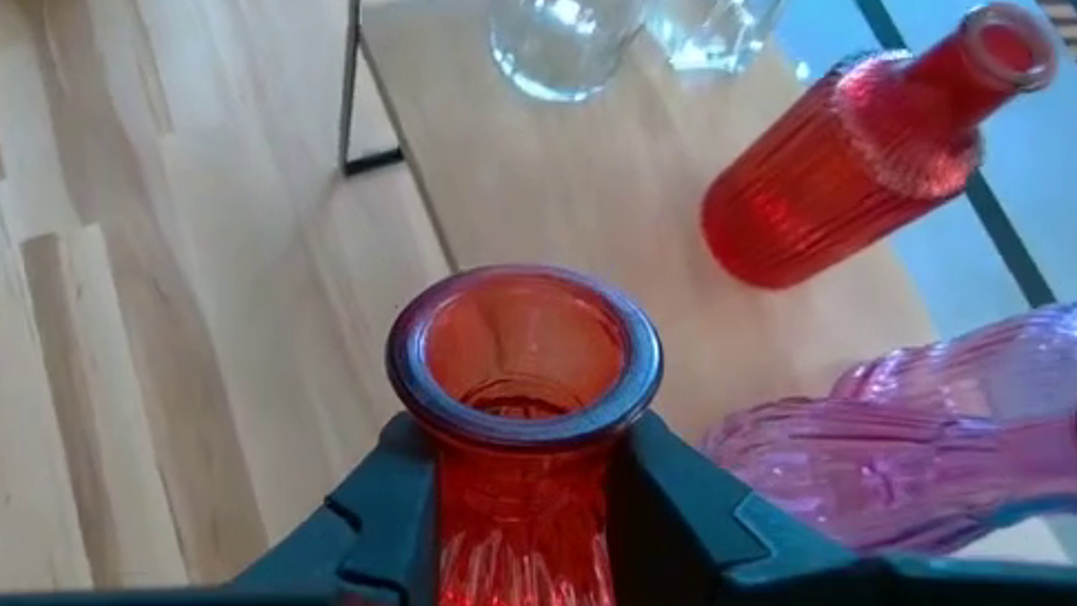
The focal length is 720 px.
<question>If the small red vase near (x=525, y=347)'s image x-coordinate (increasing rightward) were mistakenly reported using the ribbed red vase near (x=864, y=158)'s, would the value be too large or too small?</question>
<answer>too large</answer>
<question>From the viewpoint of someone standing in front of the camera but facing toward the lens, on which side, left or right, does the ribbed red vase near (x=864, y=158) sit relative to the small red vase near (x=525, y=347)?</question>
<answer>left</answer>
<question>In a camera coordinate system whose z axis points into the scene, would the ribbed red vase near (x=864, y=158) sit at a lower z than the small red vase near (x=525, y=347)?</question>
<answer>no</answer>
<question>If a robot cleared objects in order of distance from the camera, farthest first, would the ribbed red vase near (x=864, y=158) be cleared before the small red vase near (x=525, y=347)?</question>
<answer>yes</answer>
